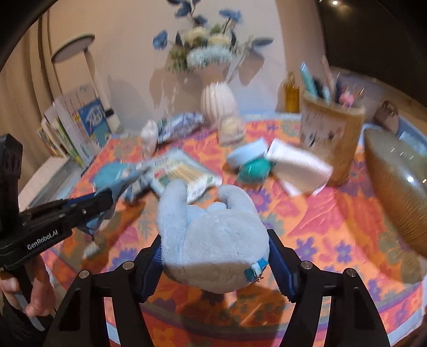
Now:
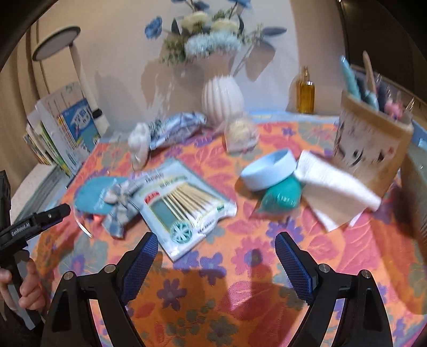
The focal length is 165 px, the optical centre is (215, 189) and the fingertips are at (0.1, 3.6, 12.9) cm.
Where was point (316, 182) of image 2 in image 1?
[280, 160]
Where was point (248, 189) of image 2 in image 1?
[231, 167]
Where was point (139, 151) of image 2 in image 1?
[149, 143]
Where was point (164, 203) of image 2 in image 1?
[168, 177]
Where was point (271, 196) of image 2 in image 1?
[244, 169]
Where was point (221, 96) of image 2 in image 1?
[216, 99]
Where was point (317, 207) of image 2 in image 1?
[285, 179]
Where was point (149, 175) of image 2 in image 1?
[158, 159]
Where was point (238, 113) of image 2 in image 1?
[230, 113]
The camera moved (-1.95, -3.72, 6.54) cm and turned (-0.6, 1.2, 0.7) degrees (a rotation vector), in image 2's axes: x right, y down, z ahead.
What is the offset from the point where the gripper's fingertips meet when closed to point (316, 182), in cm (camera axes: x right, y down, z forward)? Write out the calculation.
Same point in image 1: (280, 160)
Lens distortion: too large to triangulate
Estimated depth ≈ 14.2 cm
Right of the camera ≈ 10.1 cm
Down from the camera ≈ -0.6 cm
Offset = (right, down, depth) - fingertips = (10.1, -0.6, 14.2) - (0.1, 3.6, 12.9) = (10.0, -4.2, 1.3) cm
Between the fingers? no
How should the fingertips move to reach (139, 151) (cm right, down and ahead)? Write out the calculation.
Same point in image 1: (149, 143)
Lens distortion: small
Corrected for the turn = (149, 143) rotated by (0.6, -1.2, -0.7) degrees = (144, 142)
Parallax in y = 142 - 151 = -9 px, too small to triangulate
Estimated depth ≈ 26.2 cm
Right of the camera ≈ -13.3 cm
Down from the camera ≈ -6.6 cm
Offset = (right, down, depth) - fingertips = (-13.3, -6.6, 26.2) - (0.1, 3.6, 12.9) = (-13.4, -10.2, 13.3) cm
Between the fingers? no
